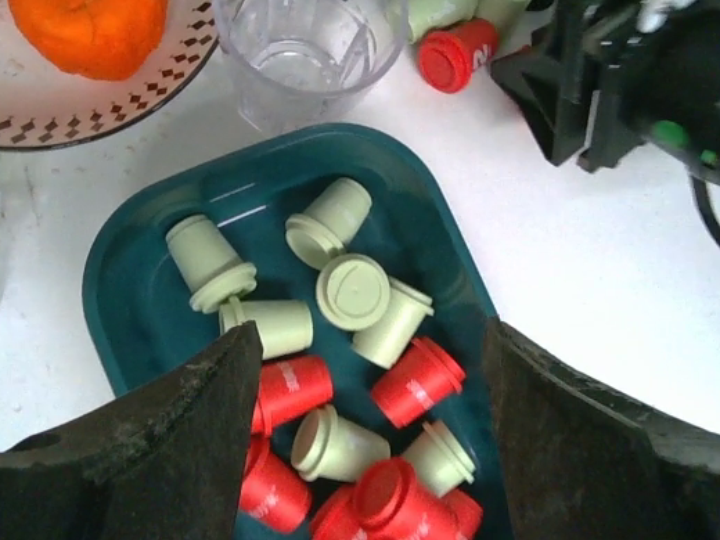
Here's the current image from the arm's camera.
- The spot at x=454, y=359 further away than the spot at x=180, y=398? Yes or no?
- yes
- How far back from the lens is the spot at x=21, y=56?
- 26.8 cm
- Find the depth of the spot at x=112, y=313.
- 23.0 cm
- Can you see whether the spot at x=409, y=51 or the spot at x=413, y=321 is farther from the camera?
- the spot at x=409, y=51
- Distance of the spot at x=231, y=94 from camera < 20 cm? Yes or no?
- no
